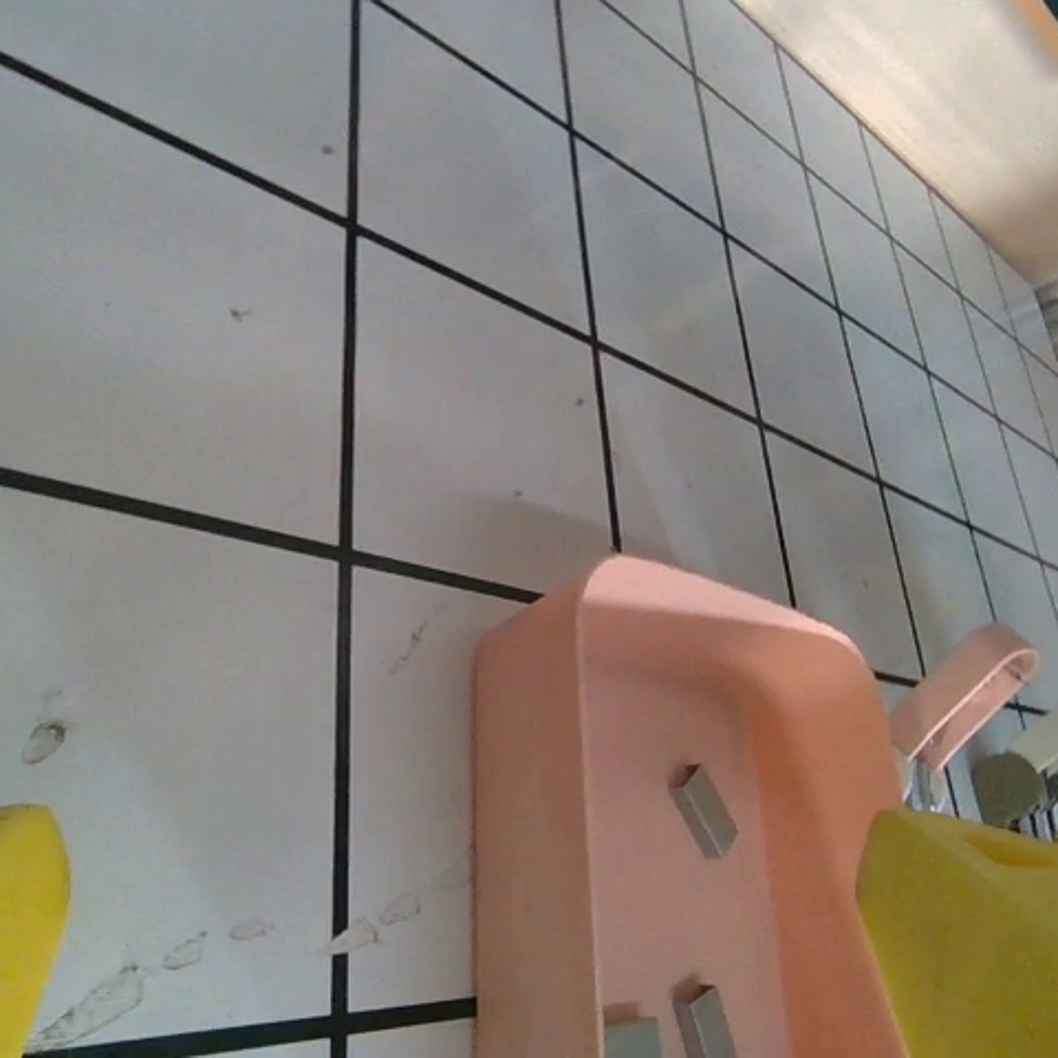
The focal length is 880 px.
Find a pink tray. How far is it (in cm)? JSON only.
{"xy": [646, 671], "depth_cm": 26.3}
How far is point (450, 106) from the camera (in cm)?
29.7
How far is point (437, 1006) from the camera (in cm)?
18.8
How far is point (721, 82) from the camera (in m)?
0.46
